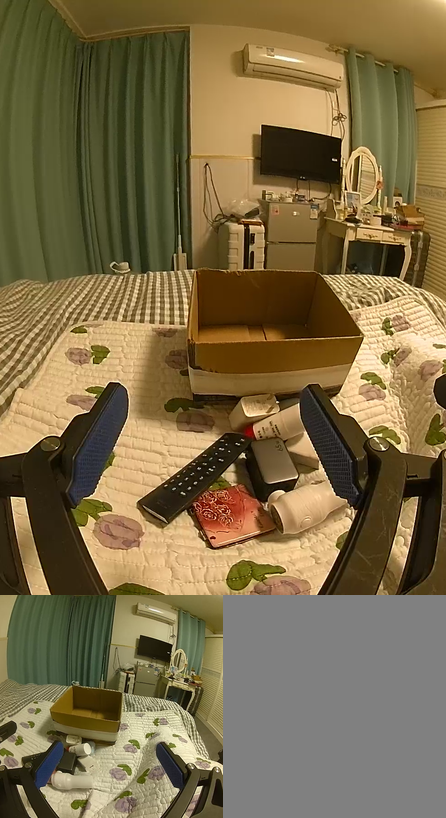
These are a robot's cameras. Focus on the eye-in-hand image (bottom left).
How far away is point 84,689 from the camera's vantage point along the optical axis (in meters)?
0.453

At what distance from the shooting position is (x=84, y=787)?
197 mm

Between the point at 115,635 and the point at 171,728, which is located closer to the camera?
the point at 171,728

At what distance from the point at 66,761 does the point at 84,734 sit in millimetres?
101

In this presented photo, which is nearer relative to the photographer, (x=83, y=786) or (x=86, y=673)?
(x=83, y=786)

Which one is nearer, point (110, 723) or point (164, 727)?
point (110, 723)

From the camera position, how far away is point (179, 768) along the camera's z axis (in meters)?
0.062

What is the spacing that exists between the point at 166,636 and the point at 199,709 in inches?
68.63

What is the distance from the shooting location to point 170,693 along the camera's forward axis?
215.4 centimetres

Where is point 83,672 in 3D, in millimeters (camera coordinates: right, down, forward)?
(-618, -737, 2297)

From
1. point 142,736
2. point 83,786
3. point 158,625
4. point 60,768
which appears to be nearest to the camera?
point 83,786

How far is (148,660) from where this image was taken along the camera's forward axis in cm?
205.2

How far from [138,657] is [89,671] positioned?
1.069 m

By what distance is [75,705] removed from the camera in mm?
495

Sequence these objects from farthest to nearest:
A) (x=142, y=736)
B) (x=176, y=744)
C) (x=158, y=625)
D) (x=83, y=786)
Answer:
1. (x=158, y=625)
2. (x=142, y=736)
3. (x=176, y=744)
4. (x=83, y=786)

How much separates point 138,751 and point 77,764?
0.201m

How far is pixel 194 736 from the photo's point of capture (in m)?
0.386

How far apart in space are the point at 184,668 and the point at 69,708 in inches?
98.18

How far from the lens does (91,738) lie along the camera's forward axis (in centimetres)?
33.7

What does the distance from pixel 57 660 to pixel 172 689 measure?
94.34 inches

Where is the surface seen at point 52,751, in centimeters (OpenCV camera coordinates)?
(-5.1, 3.9, 8.0)

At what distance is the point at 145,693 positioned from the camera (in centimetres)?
199.7

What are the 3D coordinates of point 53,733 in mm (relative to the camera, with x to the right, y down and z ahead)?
(-214, 98, 359)
